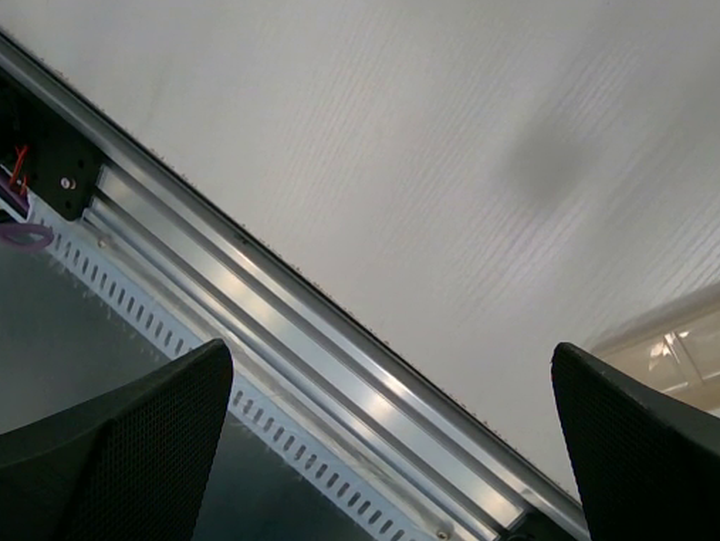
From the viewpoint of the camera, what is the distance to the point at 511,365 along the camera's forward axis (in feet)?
1.12

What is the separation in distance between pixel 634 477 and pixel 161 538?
87 mm

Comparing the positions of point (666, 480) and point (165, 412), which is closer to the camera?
point (666, 480)

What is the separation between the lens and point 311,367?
40.9 cm

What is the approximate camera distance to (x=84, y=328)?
1.673 feet

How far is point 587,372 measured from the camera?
116 mm

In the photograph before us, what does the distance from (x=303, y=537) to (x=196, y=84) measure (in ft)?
1.19

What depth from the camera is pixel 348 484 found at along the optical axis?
0.42 m

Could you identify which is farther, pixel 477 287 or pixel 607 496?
pixel 477 287

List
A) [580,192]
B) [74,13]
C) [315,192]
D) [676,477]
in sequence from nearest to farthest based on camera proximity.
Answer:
1. [676,477]
2. [580,192]
3. [315,192]
4. [74,13]

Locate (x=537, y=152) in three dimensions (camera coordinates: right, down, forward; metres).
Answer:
(0.098, -0.065, 0.301)

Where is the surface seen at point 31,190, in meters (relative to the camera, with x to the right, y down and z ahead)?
(-0.271, -0.066, 0.476)

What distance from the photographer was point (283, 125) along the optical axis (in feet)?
1.21

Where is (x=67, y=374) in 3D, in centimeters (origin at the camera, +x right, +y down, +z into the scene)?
(-27.4, 9.7, 53.7)

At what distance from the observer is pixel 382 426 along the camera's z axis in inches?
15.54

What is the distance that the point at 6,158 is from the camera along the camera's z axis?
1.519 feet

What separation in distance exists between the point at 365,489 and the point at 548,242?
23.3cm

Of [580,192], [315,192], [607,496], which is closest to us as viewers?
[607,496]

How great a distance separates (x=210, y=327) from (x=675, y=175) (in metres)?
0.34

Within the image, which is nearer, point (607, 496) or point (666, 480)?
point (666, 480)

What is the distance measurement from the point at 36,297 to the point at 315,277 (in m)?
0.30

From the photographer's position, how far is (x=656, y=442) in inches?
3.28

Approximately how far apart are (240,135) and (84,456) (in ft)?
1.08
